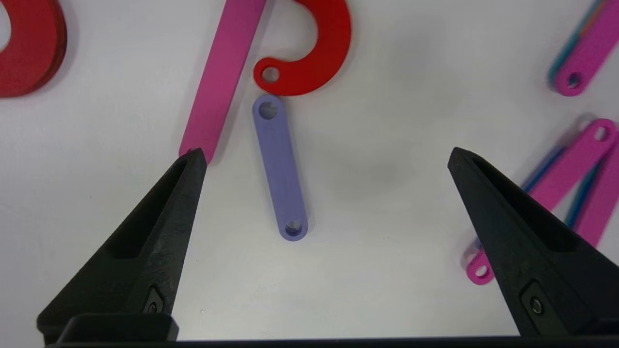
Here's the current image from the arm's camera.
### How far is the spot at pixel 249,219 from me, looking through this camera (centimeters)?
From the viewpoint of this photo, the spot at pixel 249,219 is 19.0 centimetres away.

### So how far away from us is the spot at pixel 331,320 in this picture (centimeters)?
The depth of the spot at pixel 331,320 is 21.0 centimetres.

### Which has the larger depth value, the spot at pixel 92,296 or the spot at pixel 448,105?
Of the spot at pixel 92,296 and the spot at pixel 448,105, the one farther from the camera is the spot at pixel 448,105.

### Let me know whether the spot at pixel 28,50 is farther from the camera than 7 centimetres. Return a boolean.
True

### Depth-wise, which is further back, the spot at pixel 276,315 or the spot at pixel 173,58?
Of the spot at pixel 276,315 and the spot at pixel 173,58, the one farther from the camera is the spot at pixel 276,315.

